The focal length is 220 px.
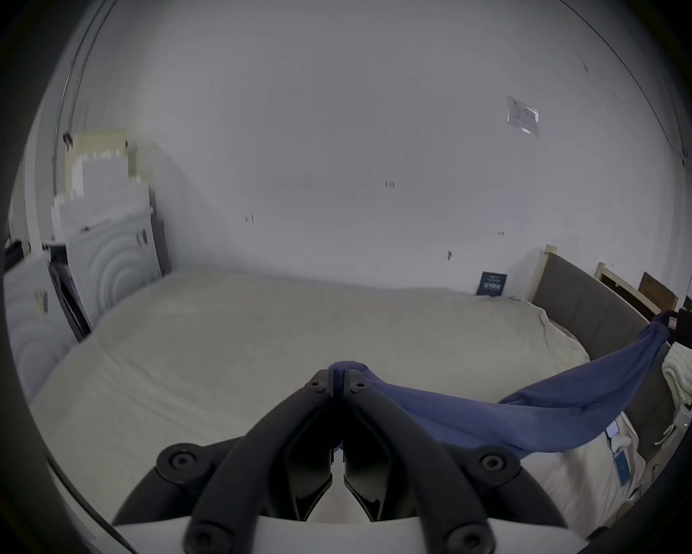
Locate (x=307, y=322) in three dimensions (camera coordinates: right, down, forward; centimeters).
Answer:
(-12.8, 15.3, 72.1)

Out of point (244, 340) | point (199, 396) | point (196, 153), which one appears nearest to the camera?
point (199, 396)

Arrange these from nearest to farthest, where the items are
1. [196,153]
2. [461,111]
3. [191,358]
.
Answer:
[191,358] < [461,111] < [196,153]

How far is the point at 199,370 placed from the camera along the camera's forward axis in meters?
0.464

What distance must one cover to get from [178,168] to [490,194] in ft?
5.272

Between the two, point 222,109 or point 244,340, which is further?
point 222,109

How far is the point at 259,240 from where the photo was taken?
101.7cm

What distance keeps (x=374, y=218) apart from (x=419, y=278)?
1.214ft

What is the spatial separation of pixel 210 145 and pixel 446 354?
133.5cm

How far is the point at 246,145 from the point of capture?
82.8 cm

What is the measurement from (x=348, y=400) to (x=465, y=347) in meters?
0.722

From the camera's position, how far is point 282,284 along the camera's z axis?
3.092 feet

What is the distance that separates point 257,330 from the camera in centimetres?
64.6

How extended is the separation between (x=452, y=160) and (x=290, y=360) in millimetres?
1003

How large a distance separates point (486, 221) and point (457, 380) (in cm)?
77.5

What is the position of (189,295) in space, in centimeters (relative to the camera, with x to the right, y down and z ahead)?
(-64.4, 7.9, 75.5)

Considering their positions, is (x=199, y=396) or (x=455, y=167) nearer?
(x=199, y=396)

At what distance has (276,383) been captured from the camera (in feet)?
1.580

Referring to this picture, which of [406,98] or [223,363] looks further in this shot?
[406,98]

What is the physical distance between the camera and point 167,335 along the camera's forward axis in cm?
53.9

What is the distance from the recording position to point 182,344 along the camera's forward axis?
52.5 centimetres

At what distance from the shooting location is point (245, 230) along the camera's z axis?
999mm

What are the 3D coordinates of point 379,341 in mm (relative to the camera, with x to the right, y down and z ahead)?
(104, 201, 665)
